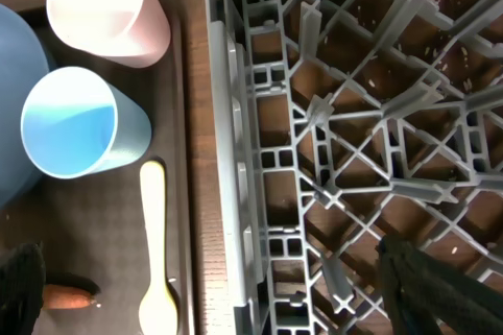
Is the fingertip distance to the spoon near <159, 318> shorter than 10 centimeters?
No.

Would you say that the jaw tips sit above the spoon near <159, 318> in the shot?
Yes.

